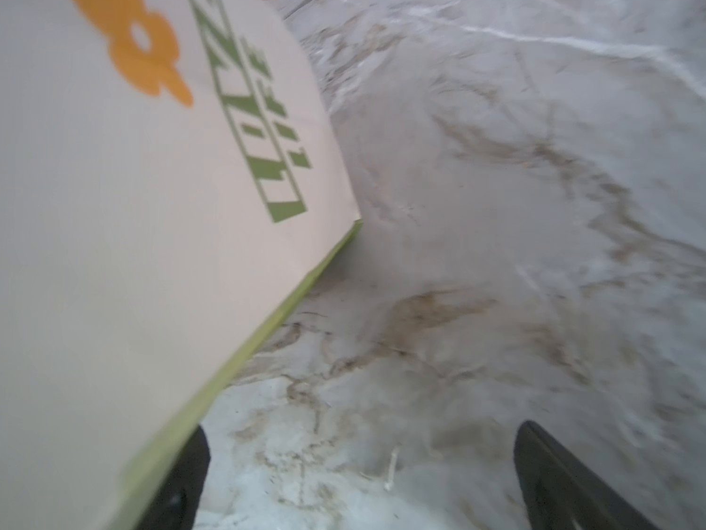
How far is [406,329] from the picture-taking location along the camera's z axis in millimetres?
180

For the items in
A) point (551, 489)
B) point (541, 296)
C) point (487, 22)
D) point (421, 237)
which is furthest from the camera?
point (487, 22)

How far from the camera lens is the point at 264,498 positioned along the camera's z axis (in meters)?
0.169

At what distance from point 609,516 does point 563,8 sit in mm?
322

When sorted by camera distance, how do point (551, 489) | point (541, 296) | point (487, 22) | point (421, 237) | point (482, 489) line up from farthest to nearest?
point (487, 22)
point (421, 237)
point (541, 296)
point (482, 489)
point (551, 489)

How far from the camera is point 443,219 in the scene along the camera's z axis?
0.660 feet

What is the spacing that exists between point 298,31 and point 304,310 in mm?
325

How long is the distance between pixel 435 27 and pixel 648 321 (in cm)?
27.9

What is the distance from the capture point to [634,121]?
0.184 meters

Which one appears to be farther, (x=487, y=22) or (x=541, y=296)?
(x=487, y=22)

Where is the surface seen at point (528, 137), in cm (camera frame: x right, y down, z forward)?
(11.7, -7.9, 20.5)

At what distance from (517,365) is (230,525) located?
0.547 feet

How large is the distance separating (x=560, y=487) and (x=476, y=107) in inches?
8.98

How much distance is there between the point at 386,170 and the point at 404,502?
0.190 m

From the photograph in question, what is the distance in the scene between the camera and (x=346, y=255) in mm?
215

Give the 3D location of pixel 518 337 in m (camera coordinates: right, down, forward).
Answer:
(0.084, 0.035, 0.159)

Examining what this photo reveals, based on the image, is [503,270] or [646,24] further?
[646,24]

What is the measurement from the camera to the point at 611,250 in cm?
16.0

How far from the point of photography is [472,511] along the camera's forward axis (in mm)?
137

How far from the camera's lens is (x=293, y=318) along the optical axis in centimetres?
20.8

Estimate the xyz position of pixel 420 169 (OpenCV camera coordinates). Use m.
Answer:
(0.049, -0.064, 0.224)

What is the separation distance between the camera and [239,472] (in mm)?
179
